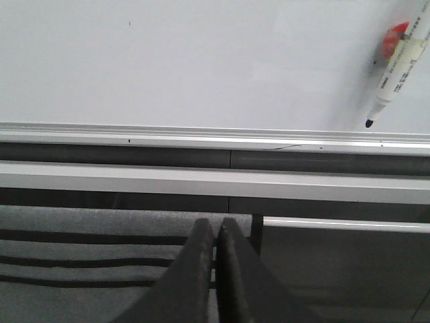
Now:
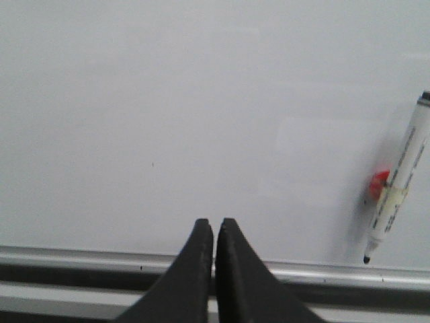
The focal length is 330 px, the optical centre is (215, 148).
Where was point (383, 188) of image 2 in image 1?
[399, 41]
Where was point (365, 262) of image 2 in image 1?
[367, 125]
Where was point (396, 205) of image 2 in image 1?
[412, 60]
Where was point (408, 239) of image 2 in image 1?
[416, 102]
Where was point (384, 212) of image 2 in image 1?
[397, 70]
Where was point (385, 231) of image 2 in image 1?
[395, 90]
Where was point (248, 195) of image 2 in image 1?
[243, 59]
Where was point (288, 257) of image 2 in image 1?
[285, 126]
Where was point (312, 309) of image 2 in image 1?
[306, 175]
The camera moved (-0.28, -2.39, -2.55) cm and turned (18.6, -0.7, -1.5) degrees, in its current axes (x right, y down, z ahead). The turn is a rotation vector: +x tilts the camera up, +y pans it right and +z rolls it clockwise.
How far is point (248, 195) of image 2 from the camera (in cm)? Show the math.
In image 1: (243, 59)
Lens distortion: small
Without the rotation = (243, 59) rotated by (-18.6, 0.7, 1.5) degrees = (247, 169)
Parallax in y = 169 − 195 = -26 px
Pixels from centre = 169 − 148 = 21 px
Depth = (focal length × move down − pixels from centre × move ahead) ÷ parallax = (330 × (-2.39) − 21 × (-2.55)) ÷ (-26) = (-788.7 − (-53.55)) ÷ (-26) = -735.15 ÷ (-26) = 28.3 cm
